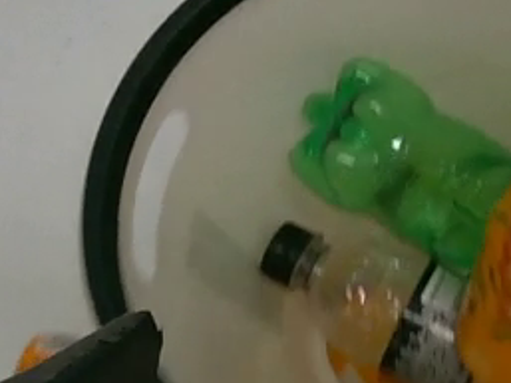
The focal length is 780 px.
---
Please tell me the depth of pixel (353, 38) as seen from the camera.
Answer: I'd estimate 11.7 in.
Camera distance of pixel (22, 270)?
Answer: The camera is 20.9 in from pixel (22, 270).
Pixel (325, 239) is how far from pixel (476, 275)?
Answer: roughly 3.7 in
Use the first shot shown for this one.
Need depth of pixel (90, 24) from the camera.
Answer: It's about 23.3 in away.
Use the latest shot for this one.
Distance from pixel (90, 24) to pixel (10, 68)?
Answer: Best guess: 2.5 in.
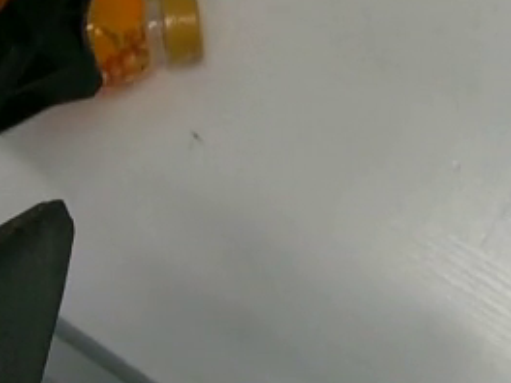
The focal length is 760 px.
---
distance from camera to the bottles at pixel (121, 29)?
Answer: Close to 14.7 in.
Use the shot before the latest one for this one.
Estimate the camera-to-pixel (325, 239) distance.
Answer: About 14.5 in.
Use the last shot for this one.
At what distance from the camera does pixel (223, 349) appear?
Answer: The camera is 15.4 in from pixel (223, 349).
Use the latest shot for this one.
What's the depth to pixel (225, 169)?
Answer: 15.9 in, roughly.
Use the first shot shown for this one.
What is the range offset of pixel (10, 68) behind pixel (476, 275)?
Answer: Around 12.2 in deeper.
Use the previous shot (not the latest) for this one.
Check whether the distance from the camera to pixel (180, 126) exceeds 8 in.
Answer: Yes
